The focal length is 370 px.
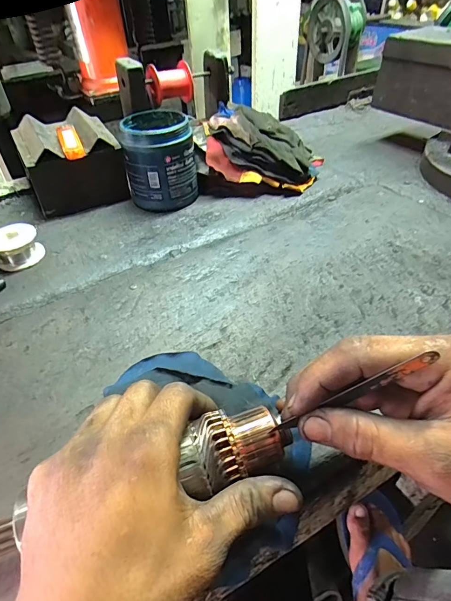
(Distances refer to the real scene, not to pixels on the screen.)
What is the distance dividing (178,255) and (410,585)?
1.427 ft

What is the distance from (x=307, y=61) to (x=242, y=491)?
116.3 centimetres

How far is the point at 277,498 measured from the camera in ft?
0.659

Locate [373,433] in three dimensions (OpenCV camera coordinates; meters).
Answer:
(0.071, 0.064, 0.177)

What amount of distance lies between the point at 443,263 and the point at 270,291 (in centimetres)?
19.1

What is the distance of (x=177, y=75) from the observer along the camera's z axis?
558 millimetres

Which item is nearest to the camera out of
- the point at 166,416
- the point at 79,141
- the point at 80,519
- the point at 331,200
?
the point at 80,519

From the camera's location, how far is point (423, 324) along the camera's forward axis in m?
0.343

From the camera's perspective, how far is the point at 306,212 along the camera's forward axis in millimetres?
507

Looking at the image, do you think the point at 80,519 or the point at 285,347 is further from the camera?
the point at 285,347

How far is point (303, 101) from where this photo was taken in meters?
0.772

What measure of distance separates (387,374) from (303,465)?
109mm

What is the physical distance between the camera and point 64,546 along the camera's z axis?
0.156m

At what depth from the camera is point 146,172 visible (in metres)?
0.477

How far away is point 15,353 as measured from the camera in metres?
0.340

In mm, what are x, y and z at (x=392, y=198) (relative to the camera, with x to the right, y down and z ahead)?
(228, -138, 515)

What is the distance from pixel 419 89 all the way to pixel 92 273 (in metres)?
0.537

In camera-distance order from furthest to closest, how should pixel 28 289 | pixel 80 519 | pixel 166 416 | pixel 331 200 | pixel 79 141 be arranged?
pixel 331 200, pixel 79 141, pixel 28 289, pixel 166 416, pixel 80 519

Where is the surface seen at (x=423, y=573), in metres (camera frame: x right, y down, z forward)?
(0.198, 0.274, 0.362)

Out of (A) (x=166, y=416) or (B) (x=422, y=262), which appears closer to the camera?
(A) (x=166, y=416)

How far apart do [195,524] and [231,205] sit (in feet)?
1.371

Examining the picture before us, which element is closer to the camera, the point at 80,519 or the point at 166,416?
the point at 80,519

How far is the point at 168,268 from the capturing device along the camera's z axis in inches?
16.51
